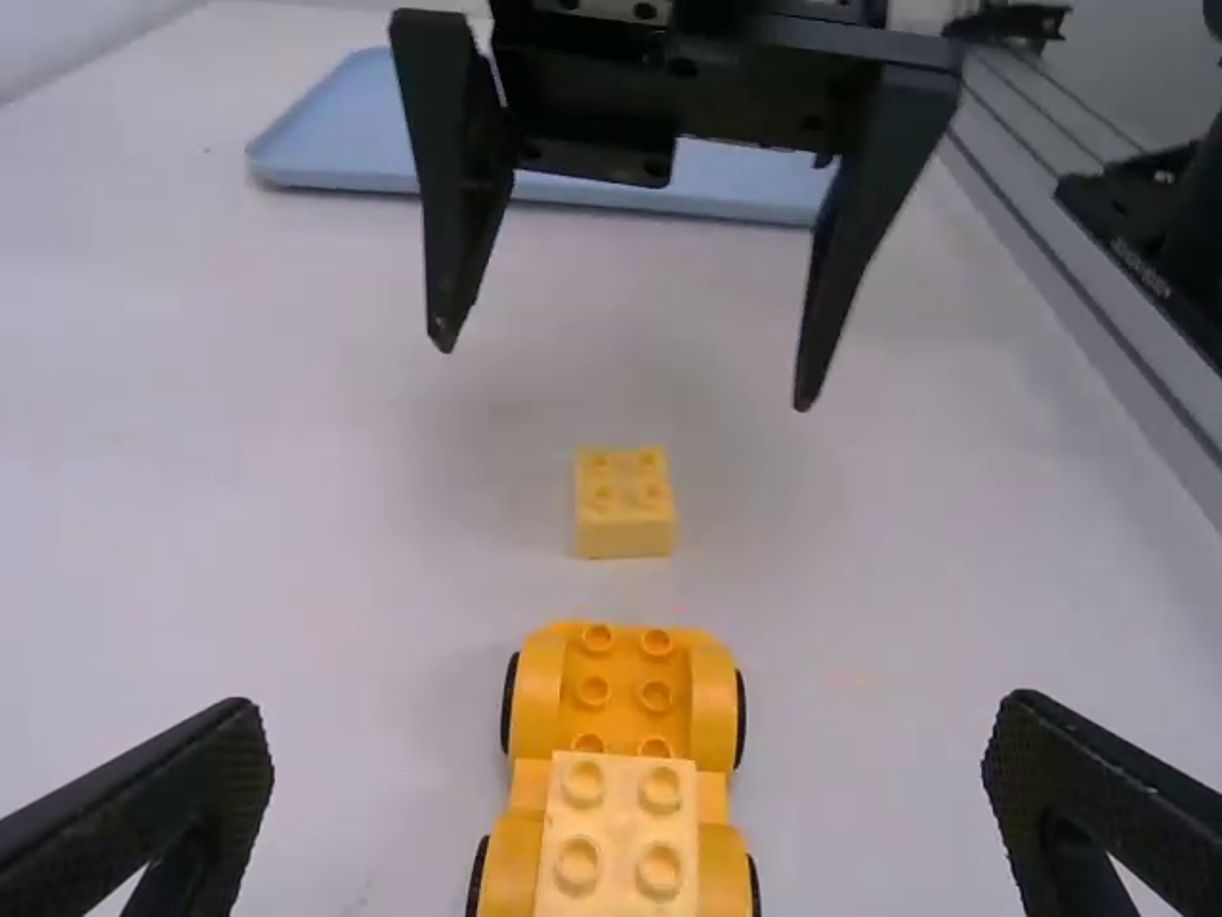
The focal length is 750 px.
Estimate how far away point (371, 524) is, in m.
0.257
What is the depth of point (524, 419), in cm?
30.4
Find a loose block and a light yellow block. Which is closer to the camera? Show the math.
Loose block: pixel (627, 505), depth ≈ 24.7 cm
Light yellow block: pixel (623, 841), depth ≈ 14.9 cm
Compare the depths: 14.9 < 24.7
Closer: light yellow block
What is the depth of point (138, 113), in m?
0.517
